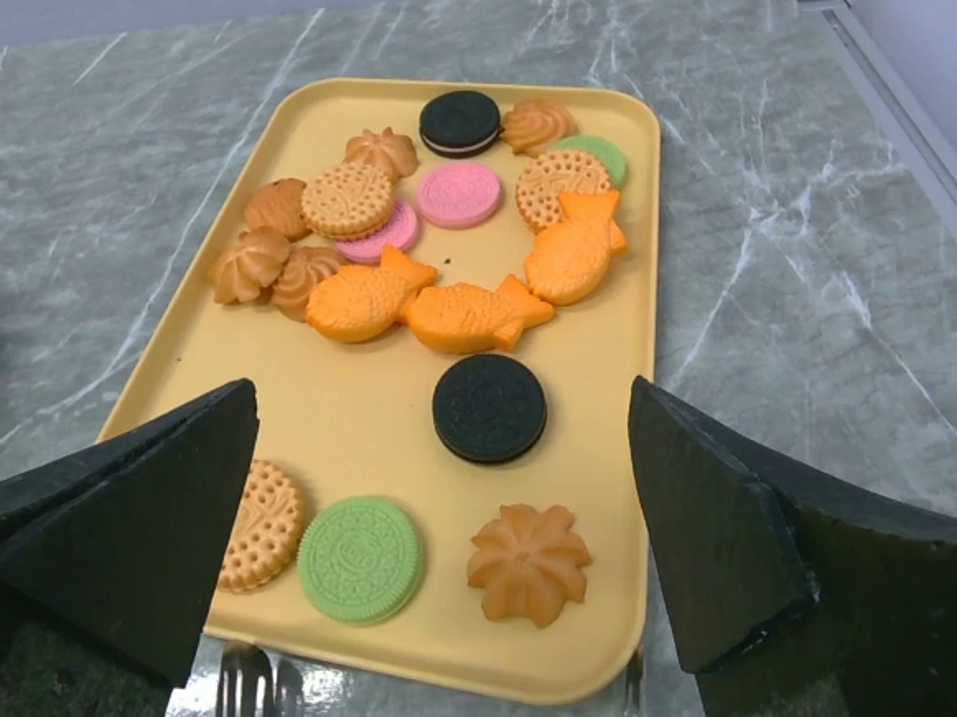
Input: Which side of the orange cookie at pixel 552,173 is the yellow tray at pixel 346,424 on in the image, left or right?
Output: left
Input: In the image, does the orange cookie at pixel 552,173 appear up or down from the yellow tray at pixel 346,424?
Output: up
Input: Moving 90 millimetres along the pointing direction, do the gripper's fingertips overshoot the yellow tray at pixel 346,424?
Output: yes
